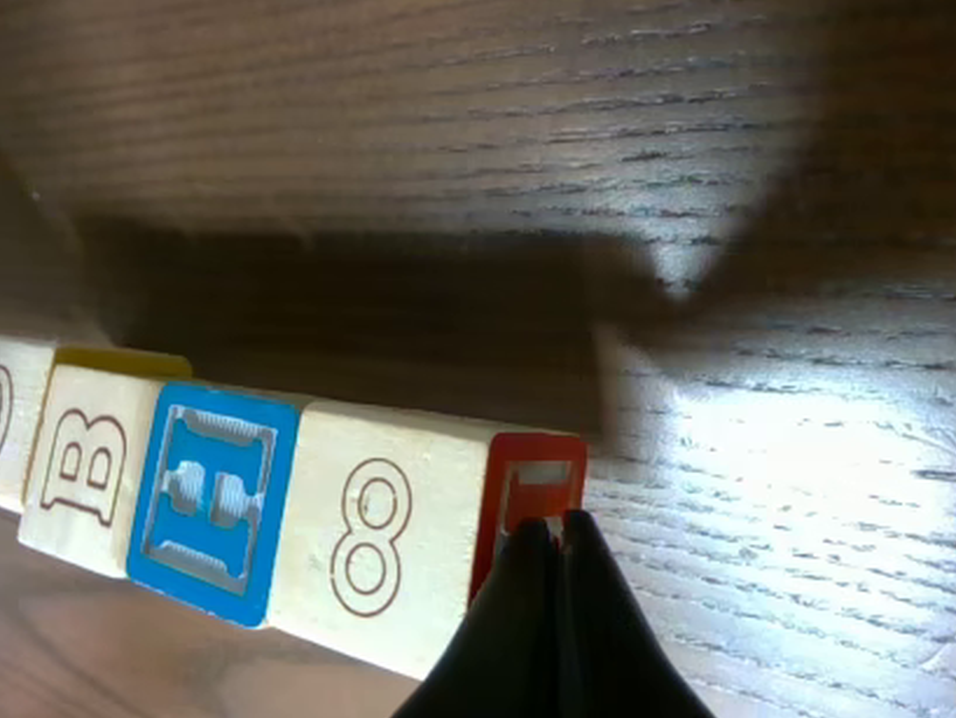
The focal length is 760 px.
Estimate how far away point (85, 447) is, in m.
0.124
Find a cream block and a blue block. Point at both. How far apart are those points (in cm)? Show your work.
Cream block: at (389, 464), depth ≈ 9.6 cm
Blue block: at (218, 468), depth ≈ 11.0 cm
Gap across the image ≈ 2.8 cm
Depth gap = 11.0 - 9.6 = 1.4 cm
Straight-line distance = sqrt(gap across the image^2 + depth gap^2) = sqrt(2.8^2 + 1.4^2) = 3.1 cm
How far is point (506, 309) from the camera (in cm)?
11.8
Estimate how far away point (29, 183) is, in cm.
15.9
